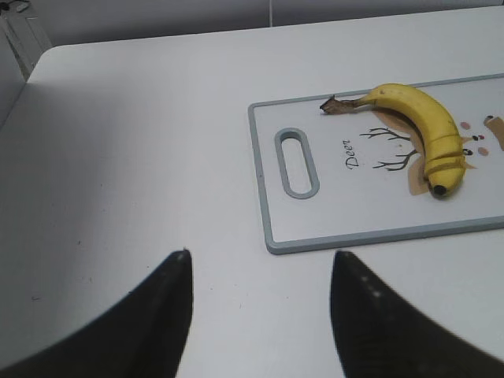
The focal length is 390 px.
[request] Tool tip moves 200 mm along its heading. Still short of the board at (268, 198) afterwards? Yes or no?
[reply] Yes.
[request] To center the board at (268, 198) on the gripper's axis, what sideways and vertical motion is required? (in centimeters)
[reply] Right: 1.1 cm, down: 9.8 cm.
